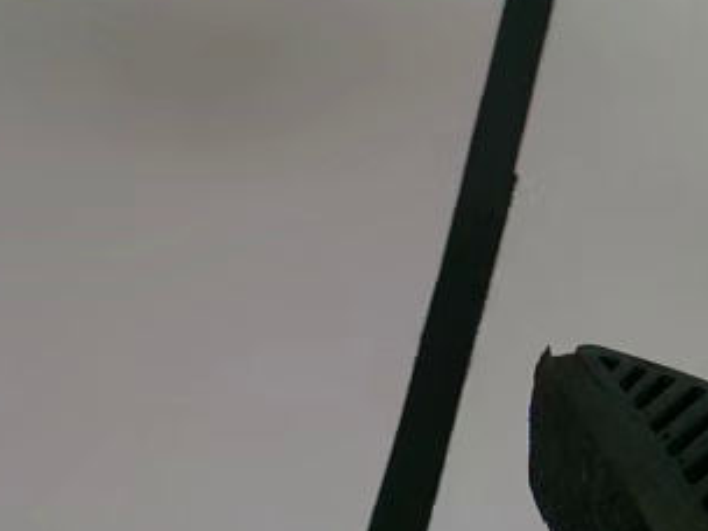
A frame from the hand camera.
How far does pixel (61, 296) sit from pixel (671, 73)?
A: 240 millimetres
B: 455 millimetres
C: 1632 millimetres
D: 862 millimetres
A
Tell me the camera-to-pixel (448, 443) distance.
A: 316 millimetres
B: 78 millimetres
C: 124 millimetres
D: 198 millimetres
A
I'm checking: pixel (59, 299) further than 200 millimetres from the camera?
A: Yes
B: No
A
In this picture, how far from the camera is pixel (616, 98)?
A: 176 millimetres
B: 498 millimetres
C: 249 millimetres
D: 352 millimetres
D
